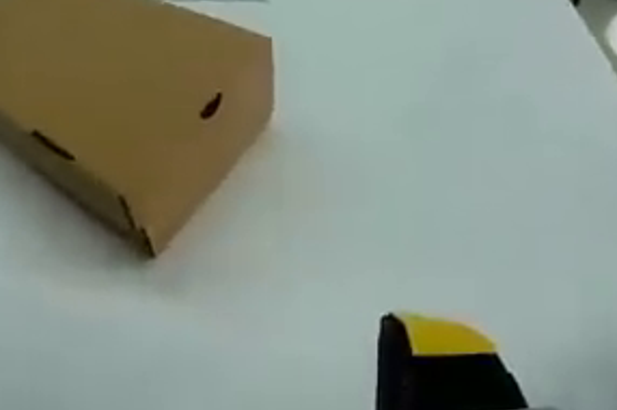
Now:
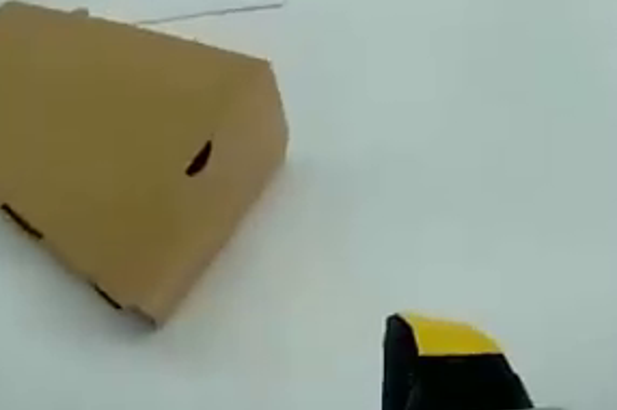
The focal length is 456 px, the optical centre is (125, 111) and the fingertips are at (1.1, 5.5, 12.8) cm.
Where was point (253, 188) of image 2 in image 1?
[242, 145]
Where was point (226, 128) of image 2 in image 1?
[233, 85]
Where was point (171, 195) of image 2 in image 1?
[186, 133]
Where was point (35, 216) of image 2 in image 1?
[64, 140]
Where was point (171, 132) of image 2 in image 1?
[184, 83]
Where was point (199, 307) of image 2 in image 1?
[192, 242]
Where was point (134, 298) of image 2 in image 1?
[145, 218]
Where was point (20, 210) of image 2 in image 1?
[49, 135]
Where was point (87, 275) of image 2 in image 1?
[101, 197]
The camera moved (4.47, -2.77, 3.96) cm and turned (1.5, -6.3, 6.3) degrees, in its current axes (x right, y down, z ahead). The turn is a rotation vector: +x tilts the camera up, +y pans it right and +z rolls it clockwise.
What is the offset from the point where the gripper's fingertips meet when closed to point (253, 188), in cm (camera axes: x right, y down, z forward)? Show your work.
Same point in image 1: (242, 145)
Lens distortion: small
Corrected for the turn = (242, 145) rotated by (-1.5, 6.3, -6.3) degrees = (301, 142)
Shift in x = 301 − 253 = 48 px
Pixels from centre = 301 − 125 = 176 px
Depth = (focal length × move right − pixels from centre × move ahead) / shift = (456 × 4.47 − 176 × 3.96) / 48 = (2038.32 − 696.96) / 48 = 1341.36 / 48 = 27.9 cm
Right of the camera ≈ 8.1 cm
Down from the camera ≈ 4.9 cm
Offset = (right, down, depth) − fingertips = (8.1, 4.9, 27.9) − (1.1, 5.5, 12.8) = (7.0, -0.6, 15.1) cm
Between the fingers? no
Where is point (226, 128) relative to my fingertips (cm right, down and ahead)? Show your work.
Same point in image 1: (233, 85)
Lens distortion: small
Corrected for the turn = (233, 85) rotated by (-1.5, 6.3, -6.3) degrees = (284, 81)
Shift in x = 284 − 226 = 58 px
Pixels from centre = 284 − 125 = 159 px
Depth = (focal length × move right − pixels from centre × move ahead) / shift = (456 × 4.47 − 159 × 3.96) / 58 = (2038.32 − 629.64) / 58 = 1408.68 / 58 = 24.3 cm
Right of the camera = (x − centre x) × depth / focal length = (226 − 125) × 24.3 / 456 = 5.4 cm
Down from the camera = (y − centre y) × depth / focal length = (128 − 111) × 24.3 / 456 = 0.9 cm
Offset = (right, down, depth) − fingertips = (5.4, 0.9, 24.3) − (1.1, 5.5, 12.8) = (4.3, -4.6, 11.5) cm
Between the fingers? no
